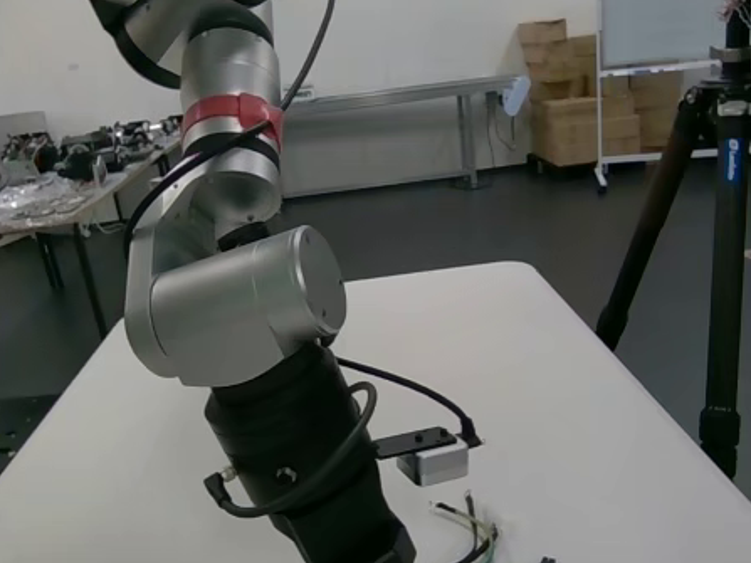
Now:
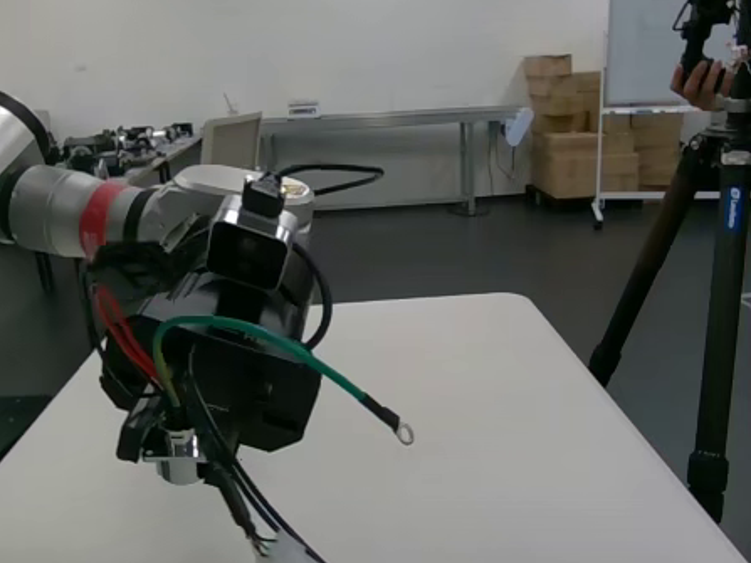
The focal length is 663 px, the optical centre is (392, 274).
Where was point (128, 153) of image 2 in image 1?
[126, 148]
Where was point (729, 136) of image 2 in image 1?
[725, 87]
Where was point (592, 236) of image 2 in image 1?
[596, 201]
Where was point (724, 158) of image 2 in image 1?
[721, 110]
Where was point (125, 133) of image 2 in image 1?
[121, 129]
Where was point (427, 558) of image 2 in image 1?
[438, 526]
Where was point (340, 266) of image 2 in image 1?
[345, 247]
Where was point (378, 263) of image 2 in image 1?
[383, 242]
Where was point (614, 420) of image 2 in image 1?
[620, 380]
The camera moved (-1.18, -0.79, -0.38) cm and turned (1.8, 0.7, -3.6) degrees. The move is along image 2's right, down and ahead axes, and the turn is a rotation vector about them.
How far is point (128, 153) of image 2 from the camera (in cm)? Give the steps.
Same point in image 1: (126, 148)
Lens distortion: small
Without the rotation = (126, 148) rotated by (-1.8, -0.7, 3.6) degrees = (126, 152)
Parallax in x = 126 − 128 = -2 px, too small to triangulate
Estimated depth ≈ 363.2 cm
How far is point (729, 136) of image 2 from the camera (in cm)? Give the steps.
Same point in image 1: (725, 87)
Lens distortion: small
Without the rotation = (725, 87) rotated by (-1.8, -0.7, 3.6) degrees = (723, 131)
Parallax in x = 723 − 729 = -6 px, too small to triangulate
Estimated depth ≈ 95.9 cm
